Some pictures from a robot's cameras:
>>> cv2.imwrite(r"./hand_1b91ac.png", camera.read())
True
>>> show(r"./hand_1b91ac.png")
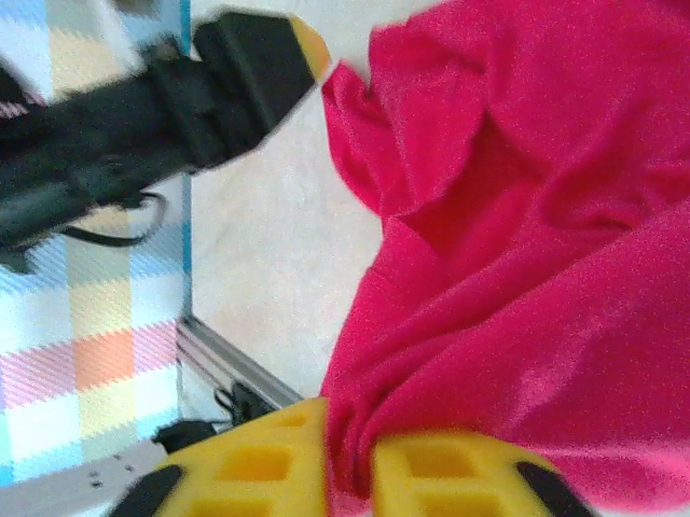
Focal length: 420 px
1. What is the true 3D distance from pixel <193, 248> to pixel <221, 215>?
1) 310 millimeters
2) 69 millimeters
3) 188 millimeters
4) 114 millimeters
4
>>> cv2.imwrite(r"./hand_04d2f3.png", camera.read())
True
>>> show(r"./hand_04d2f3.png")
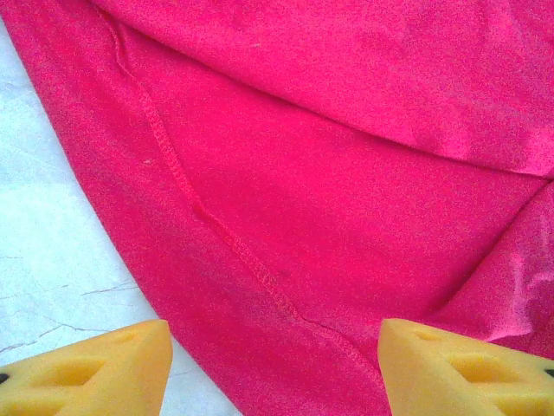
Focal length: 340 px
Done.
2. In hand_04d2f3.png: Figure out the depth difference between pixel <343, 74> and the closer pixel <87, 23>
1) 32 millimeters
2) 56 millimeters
1
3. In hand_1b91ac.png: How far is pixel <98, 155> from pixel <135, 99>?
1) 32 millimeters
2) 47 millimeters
1
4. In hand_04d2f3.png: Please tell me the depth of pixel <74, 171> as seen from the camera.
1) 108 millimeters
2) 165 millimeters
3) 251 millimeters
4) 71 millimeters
2
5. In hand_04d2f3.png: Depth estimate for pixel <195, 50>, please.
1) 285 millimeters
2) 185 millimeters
2
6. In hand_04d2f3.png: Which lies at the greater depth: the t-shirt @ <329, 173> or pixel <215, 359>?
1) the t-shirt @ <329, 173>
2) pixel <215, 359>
1
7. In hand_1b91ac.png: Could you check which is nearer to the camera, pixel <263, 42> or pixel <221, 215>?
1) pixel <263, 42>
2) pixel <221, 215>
1
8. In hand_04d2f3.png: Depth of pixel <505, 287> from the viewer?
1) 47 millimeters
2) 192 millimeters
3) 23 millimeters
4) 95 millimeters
2
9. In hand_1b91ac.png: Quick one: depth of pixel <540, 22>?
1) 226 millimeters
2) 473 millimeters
1
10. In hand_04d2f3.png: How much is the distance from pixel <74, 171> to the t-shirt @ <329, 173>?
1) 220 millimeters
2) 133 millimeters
2
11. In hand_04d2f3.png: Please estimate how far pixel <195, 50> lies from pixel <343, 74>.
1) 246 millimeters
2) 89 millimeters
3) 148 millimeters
2
